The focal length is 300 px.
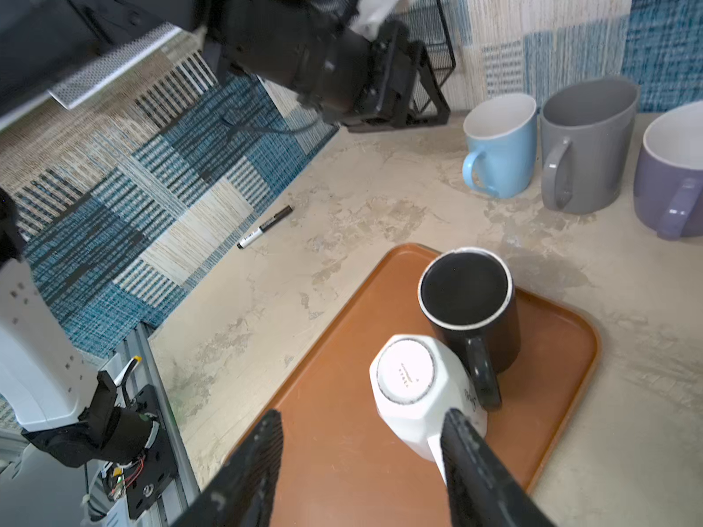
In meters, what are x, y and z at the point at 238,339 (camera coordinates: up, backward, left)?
(-0.120, -0.512, 0.190)

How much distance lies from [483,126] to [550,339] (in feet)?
0.885

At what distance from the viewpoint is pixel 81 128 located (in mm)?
558

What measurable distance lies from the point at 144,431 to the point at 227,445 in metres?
0.152

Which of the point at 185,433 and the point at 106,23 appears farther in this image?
the point at 185,433

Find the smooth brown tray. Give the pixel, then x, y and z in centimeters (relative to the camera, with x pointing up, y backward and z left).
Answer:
(337, 456), at (-19.4, -32.2, 1.4)

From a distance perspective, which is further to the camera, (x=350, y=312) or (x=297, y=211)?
(x=297, y=211)

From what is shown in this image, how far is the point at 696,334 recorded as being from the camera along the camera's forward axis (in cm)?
23.8

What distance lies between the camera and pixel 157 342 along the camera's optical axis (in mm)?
631

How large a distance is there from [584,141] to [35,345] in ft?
1.890

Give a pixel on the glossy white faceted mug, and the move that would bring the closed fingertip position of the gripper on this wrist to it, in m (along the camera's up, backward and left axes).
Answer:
(420,392), offset (-0.035, -0.113, -0.046)

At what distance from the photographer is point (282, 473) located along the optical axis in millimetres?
341

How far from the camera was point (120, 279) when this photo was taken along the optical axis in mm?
669

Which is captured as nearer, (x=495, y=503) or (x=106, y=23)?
(x=495, y=503)

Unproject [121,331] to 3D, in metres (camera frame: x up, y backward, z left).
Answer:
(-0.145, -0.700, 0.524)

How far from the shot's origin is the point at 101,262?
640mm

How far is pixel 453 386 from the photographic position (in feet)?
0.684

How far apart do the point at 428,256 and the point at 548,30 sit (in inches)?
14.18

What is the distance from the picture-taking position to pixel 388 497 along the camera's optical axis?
0.279 metres
